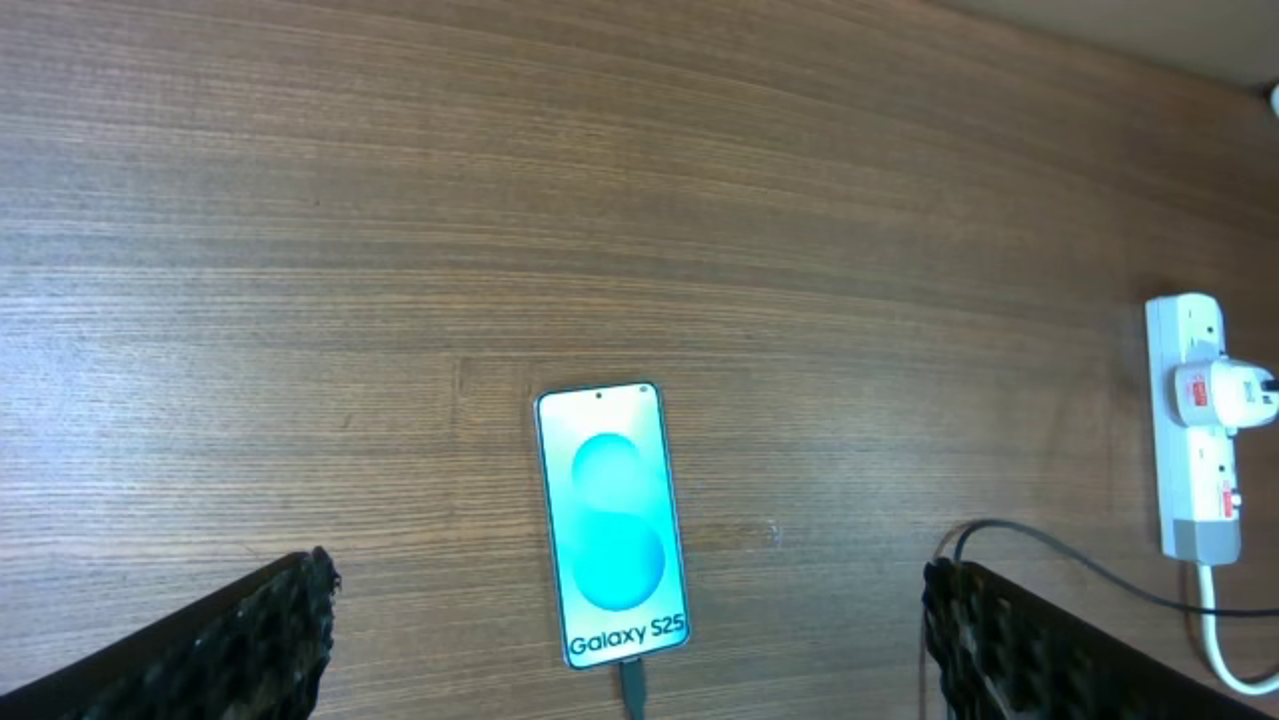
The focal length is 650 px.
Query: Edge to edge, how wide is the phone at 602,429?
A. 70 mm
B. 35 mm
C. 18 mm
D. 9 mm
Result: A
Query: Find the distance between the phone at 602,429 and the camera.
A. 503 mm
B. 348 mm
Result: B
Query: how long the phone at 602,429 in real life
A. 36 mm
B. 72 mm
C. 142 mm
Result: C
